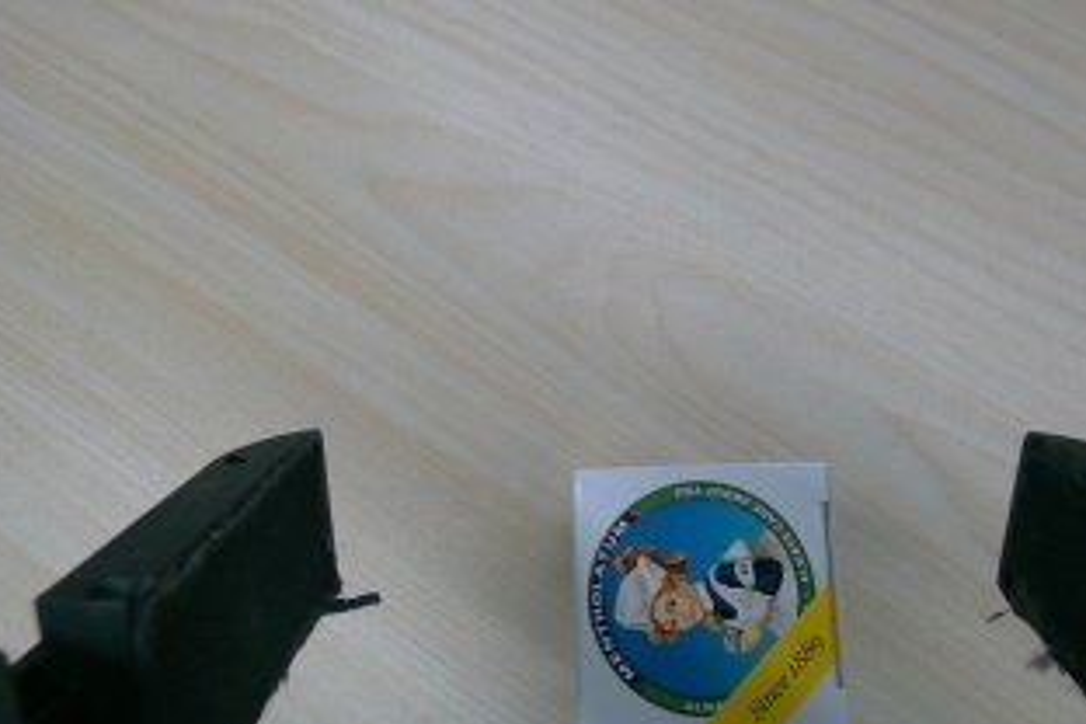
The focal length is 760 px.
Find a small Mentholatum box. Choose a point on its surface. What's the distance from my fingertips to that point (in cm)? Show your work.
Where the fingertips would meet: at (657, 461), depth ≈ 11.2 cm
Small Mentholatum box: at (704, 579), depth ≈ 12.4 cm
Forward = object depth − fingertip depth = 12.4 − 11.2 = 1.2 cm
Right of the fingertips ≈ 0.9 cm
Down from the fingertips ≈ 2.0 cm
Distance = √(forward² + right² + down²) = √(1.2² + 0.9² + 2.0²) = 2.5 cm
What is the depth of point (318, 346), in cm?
20.6
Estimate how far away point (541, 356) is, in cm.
20.3
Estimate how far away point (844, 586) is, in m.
0.188
